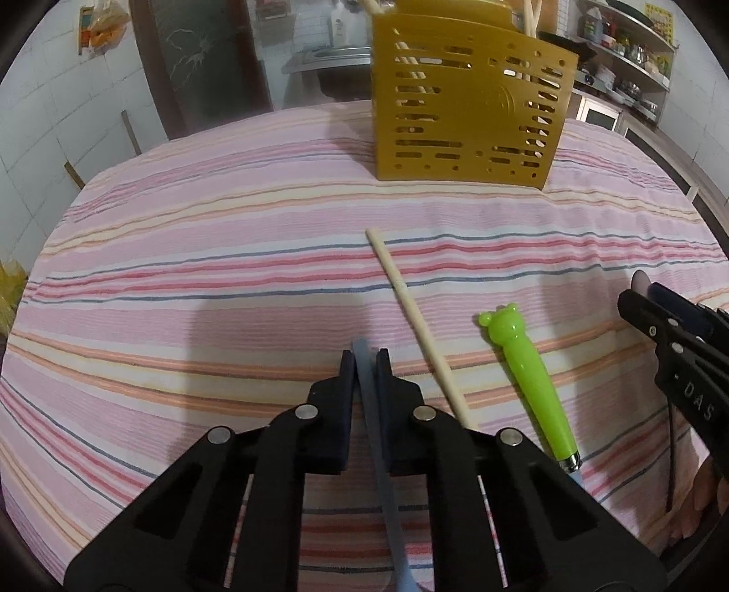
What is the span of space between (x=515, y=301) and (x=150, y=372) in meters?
0.204

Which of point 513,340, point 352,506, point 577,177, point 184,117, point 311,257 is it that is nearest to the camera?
point 352,506

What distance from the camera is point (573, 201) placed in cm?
18.6

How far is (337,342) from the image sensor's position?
129mm

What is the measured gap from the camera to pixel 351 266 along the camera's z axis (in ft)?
0.504

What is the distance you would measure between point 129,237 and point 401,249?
237 mm

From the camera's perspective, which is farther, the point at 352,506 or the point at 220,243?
the point at 220,243

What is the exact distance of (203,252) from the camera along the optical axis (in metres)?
0.167

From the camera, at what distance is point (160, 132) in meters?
1.114

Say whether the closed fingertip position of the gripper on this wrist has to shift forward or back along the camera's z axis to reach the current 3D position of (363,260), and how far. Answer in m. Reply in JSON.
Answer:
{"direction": "forward", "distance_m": 0.025}

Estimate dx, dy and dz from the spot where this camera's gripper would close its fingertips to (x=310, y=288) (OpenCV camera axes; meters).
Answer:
(-0.028, -0.036, 0.016)

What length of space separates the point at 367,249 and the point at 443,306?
0.179 ft

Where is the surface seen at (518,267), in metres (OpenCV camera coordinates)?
(0.090, -0.013, 0.147)

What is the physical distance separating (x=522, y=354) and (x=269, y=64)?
154.0 cm

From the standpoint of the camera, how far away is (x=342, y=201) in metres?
0.186

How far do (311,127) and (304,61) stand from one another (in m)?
0.720

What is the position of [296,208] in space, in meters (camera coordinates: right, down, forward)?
(-0.047, -0.057, 0.185)

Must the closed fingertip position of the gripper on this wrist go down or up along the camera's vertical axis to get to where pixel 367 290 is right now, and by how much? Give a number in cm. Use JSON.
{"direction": "up", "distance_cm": 3.5}

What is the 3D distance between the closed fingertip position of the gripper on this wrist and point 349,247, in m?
0.067

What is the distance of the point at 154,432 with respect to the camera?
0.100 metres

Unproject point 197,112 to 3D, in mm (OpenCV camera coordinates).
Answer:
(-910, -972, 1110)

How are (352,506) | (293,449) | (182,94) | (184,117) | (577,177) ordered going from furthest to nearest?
(184,117)
(182,94)
(577,177)
(352,506)
(293,449)

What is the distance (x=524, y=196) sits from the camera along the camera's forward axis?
0.187 meters

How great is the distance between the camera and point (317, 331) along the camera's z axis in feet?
0.435

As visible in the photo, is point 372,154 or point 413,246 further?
point 372,154

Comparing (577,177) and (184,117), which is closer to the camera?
(577,177)
